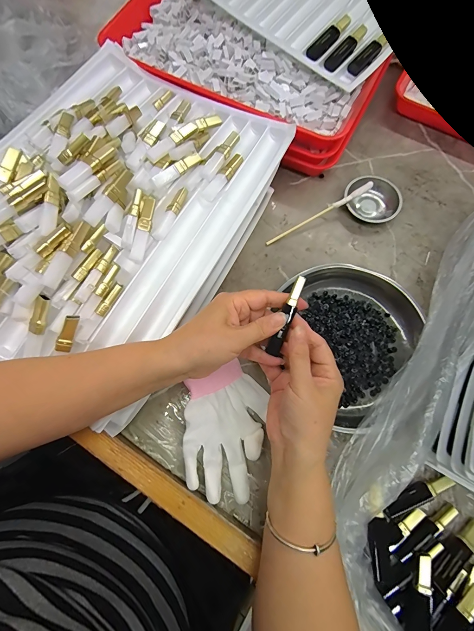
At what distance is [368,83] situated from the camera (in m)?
0.42

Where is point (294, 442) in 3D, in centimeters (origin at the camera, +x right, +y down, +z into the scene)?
(5.0, 11.1, 25.7)

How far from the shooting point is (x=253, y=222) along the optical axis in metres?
0.43

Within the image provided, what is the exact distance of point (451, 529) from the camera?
12.45 inches

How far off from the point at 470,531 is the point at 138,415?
389 millimetres

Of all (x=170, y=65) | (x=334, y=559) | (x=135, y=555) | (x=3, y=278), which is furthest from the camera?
(x=170, y=65)

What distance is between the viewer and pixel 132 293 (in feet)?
1.07

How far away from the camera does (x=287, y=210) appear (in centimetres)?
45.1

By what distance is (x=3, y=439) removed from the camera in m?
0.24

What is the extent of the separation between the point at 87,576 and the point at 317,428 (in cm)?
25.0

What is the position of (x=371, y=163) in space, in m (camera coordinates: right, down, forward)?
(0.217, -0.246, 0.474)

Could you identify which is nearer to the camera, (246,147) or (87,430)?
(87,430)

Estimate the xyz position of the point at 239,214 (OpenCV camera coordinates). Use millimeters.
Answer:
(3, -122, 354)

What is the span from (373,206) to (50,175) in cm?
42.6

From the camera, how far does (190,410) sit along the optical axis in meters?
0.35

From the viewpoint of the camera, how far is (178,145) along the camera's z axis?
1.193 feet

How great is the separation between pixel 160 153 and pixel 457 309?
1.249 feet

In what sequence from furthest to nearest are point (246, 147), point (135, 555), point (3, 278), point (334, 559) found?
point (246, 147), point (135, 555), point (3, 278), point (334, 559)

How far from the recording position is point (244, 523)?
327 mm

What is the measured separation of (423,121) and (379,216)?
0.691 ft

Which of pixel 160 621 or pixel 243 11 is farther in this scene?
pixel 243 11

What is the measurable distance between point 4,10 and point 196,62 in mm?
262
